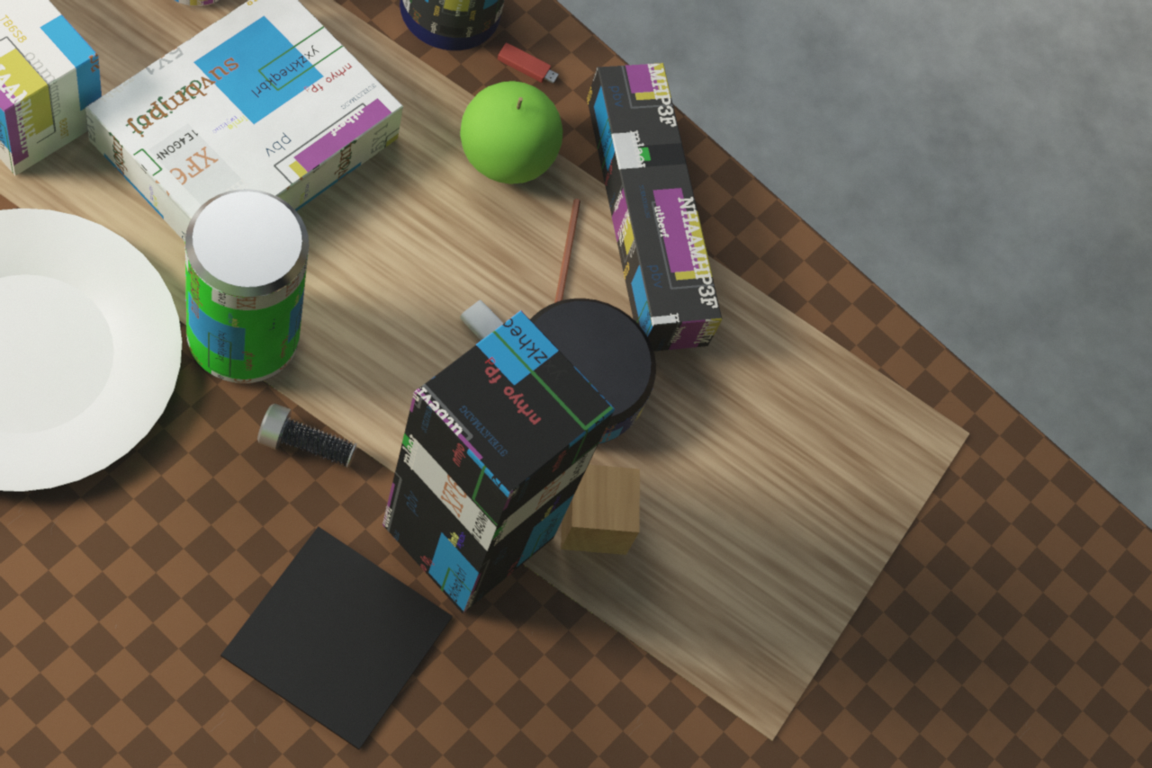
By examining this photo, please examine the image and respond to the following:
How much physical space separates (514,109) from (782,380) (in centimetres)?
23.5

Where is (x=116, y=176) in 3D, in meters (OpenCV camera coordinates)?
(-0.280, -0.126, 1.200)

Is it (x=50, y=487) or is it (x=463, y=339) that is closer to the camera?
(x=50, y=487)

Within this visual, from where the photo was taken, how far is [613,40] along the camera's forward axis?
2160 millimetres

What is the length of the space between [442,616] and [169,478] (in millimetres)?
175

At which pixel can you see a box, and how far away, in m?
(492, 459), 0.958 m

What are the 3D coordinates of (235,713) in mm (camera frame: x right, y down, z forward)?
(-187, 181, 1080)

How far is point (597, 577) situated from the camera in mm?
1147

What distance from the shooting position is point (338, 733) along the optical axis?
3.551 feet

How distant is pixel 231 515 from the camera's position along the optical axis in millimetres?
1126

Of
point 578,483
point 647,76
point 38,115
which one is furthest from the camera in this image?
point 647,76

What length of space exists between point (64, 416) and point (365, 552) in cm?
18.9

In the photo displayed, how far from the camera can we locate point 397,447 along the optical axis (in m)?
1.159

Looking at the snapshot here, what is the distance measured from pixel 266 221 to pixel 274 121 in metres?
0.141

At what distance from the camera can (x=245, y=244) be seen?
106.1 centimetres

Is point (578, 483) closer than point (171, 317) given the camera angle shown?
Yes

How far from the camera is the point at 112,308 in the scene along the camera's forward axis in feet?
3.796

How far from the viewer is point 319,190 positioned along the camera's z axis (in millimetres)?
1213
